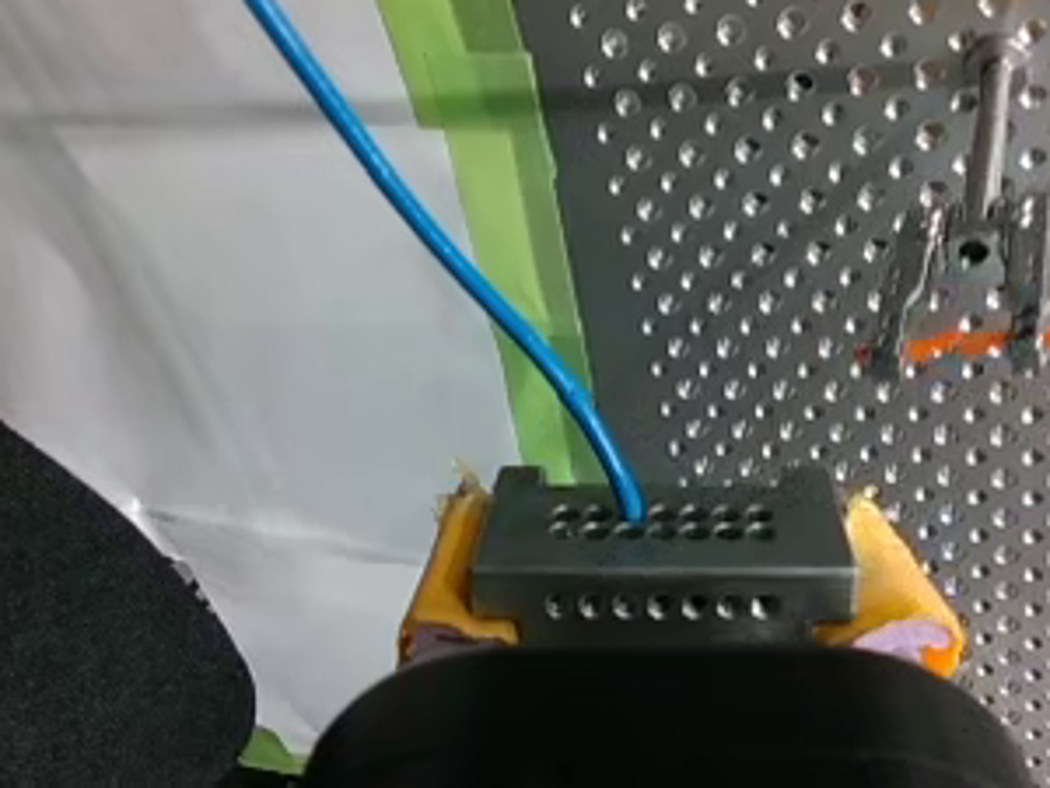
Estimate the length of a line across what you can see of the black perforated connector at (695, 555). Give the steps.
True span ≈ 4.0 cm
Edges: (474, 555), (848, 555)
Apparent span = 848 - 474 = 374 px
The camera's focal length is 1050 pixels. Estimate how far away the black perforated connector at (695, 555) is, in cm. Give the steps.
Depth = focal length * true span / apparent span = 1050 * 4.0 / 374 = 11.2 cm
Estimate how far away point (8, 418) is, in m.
0.607
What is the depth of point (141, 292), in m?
0.507
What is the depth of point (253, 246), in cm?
46.1
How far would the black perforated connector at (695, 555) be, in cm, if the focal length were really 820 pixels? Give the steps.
Depth = focal length * true span / apparent span = 820 * 4.0 / 374 = 8.8 cm
